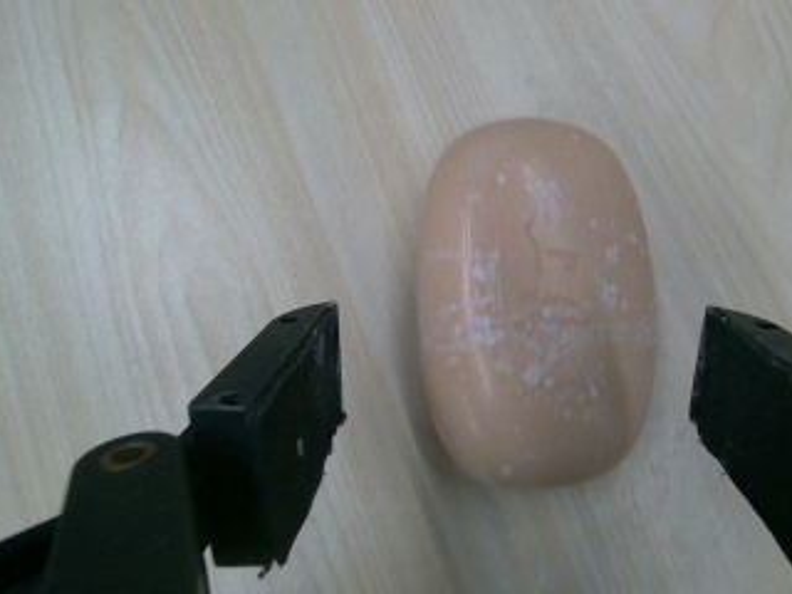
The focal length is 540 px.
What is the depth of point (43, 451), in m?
0.134
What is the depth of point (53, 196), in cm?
14.3
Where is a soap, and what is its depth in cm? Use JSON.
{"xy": [538, 300], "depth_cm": 12.4}
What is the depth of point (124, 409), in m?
0.137
